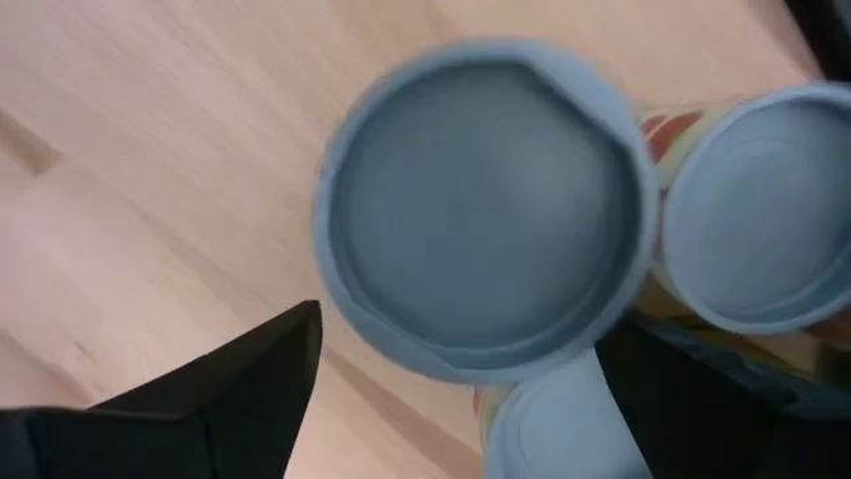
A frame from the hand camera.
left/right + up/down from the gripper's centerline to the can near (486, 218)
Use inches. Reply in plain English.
Go 0.1 inches to the right and 1.1 inches up.

